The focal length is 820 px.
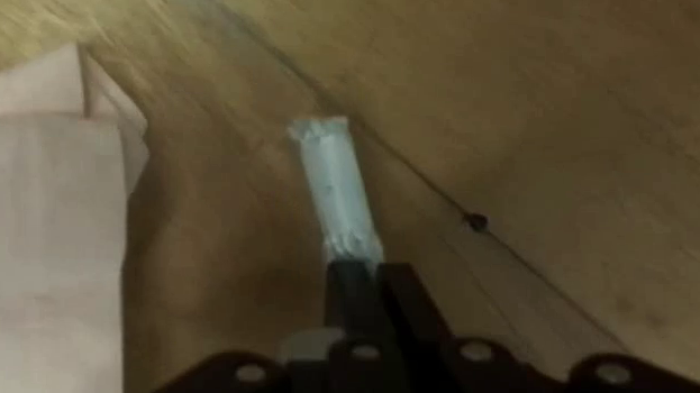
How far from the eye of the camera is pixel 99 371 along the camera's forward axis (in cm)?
16.8

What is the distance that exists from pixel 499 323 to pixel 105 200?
0.106 m

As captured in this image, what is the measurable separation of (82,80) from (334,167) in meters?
0.057

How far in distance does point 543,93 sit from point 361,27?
0.157 feet

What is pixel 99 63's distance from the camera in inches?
7.49

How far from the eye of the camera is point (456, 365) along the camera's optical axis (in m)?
0.129

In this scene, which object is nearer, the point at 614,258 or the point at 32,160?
the point at 32,160

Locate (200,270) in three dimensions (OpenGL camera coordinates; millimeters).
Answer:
(-37, -18, -201)

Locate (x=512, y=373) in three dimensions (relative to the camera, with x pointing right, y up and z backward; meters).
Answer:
(0.024, -0.026, -0.128)

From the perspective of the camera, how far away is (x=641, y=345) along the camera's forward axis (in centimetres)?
22.4

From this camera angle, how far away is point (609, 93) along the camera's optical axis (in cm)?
21.4

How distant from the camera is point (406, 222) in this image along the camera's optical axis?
209 millimetres

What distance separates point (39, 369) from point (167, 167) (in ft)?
0.191

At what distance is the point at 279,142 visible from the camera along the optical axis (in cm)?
20.1

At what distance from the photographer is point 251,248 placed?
203mm

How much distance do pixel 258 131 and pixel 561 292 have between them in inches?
3.42

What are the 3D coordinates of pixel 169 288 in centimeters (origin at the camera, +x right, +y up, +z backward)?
(-4.5, -2.3, -20.0)

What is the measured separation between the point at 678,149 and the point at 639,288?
0.036 meters

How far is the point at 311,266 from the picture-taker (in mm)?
206

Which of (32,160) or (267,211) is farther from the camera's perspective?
(267,211)

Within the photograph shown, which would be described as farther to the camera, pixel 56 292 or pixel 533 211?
pixel 533 211
